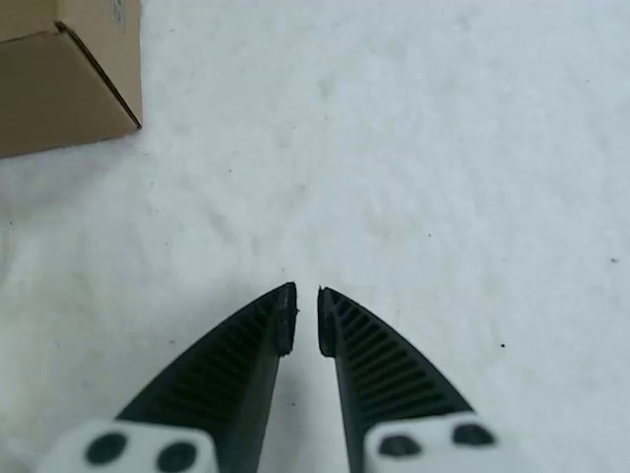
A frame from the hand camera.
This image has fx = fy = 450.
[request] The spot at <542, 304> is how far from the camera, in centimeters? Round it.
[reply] 16 cm
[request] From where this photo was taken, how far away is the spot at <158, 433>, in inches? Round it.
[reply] 3 in
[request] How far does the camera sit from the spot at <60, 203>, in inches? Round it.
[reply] 7 in
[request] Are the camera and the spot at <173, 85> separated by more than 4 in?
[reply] Yes
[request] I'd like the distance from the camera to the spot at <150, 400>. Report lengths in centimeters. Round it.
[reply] 9 cm
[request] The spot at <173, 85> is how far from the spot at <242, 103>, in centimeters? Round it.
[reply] 3 cm
